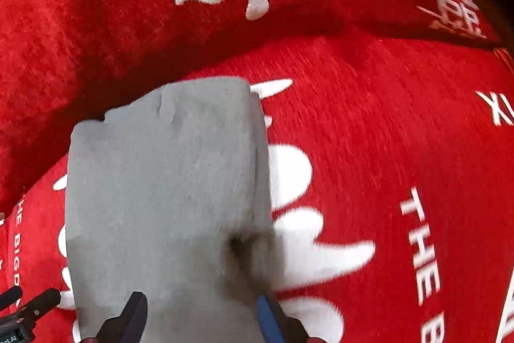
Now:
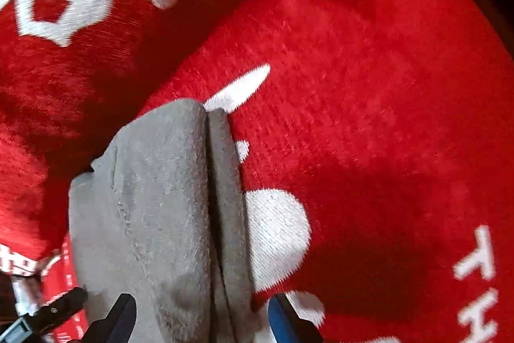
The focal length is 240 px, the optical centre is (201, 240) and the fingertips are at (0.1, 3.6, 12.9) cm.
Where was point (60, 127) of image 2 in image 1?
[118, 61]
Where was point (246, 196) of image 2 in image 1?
[269, 148]
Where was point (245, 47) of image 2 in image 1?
[276, 65]
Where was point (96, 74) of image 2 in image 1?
[177, 35]
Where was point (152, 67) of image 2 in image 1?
[212, 51]
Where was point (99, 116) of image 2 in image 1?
[151, 68]
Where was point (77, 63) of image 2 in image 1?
[174, 20]
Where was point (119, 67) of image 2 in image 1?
[195, 39]
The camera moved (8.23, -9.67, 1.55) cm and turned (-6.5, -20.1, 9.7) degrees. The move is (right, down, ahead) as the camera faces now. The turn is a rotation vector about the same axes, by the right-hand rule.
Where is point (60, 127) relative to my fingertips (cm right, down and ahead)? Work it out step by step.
Same point in image 1: (118, 61)
Lens distortion: significant, but it mostly cancels in the depth
Without the rotation = (118, 61) rotated by (6.5, 20.1, -9.7) degrees = (171, 42)
Shift in x = 171 - 60 = 111 px
Pixels from centre = 171 - 201 = -30 px
Depth = (focal length * move right - pixels from centre * move ahead) / shift = (240 * 8.23 - (-30) * 1.55) / 111 = (1975.2 - (-46.5)) / 111 = 2021.7 / 111 = 18.2 cm
Right of the camera ~ -13.5 cm
Down from the camera ~ -10.8 cm
From the fingertips = (right, down, depth) - fingertips = (-13.5, -10.8, 18.2) - (0.1, 3.6, 12.9) = (-13.6, -14.4, 5.3) cm
If I closed now, would that point be between the fingertips? no
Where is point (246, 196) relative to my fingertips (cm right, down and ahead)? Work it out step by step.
Same point in image 1: (269, 148)
Lens distortion: too large to triangulate
Estimated depth ~ 15.1 cm
Right of the camera = (x - centre x) * depth / focal length = (246 - 201) * 15.1 / 240 = 2.8 cm
Down from the camera = (y - centre y) * depth / focal length = (196 - 240) * 15.1 / 240 = -2.8 cm
From the fingertips = (right, down, depth) - fingertips = (2.8, -2.8, 15.1) - (0.1, 3.6, 12.9) = (2.7, -6.4, 2.2) cm
If I closed now, would that point be between the fingertips? no
